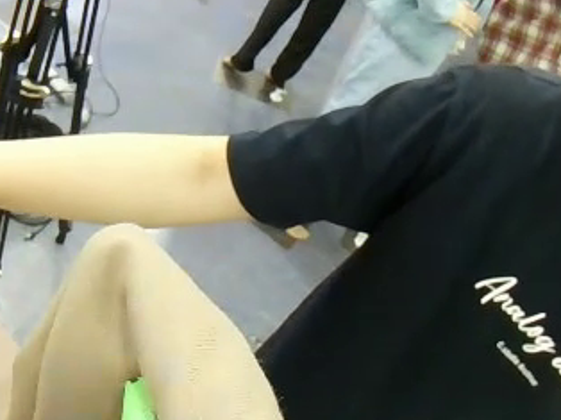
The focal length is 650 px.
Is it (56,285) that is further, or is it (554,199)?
(56,285)

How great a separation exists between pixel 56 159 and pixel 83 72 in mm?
1060

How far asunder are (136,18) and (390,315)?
2.854 meters

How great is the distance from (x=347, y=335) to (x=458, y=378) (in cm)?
11.3

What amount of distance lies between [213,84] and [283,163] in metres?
2.463

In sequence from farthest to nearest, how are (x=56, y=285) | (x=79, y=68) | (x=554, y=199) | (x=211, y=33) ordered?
(x=211, y=33)
(x=56, y=285)
(x=79, y=68)
(x=554, y=199)

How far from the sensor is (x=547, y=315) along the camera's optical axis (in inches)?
18.20

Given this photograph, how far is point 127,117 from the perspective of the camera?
251.4cm

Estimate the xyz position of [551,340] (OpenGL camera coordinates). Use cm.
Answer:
(20.7, -9.5, -45.9)

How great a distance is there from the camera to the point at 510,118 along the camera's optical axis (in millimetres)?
491

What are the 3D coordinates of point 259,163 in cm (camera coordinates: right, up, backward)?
(-1.7, 4.0, -55.6)

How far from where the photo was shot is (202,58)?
307.2cm

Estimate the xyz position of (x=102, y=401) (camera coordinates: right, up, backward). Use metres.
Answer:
(-0.044, -0.047, -0.153)

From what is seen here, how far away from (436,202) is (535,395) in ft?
0.562

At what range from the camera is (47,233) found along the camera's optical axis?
1.947 meters

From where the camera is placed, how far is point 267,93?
3.071 m

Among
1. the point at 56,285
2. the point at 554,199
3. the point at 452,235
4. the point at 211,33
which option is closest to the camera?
the point at 554,199

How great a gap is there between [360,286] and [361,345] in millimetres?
52

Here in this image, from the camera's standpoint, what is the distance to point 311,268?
7.765 feet

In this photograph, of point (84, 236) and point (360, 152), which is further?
point (84, 236)

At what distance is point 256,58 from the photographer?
306.5cm

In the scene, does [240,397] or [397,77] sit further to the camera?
[397,77]

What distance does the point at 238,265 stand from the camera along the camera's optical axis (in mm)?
2208
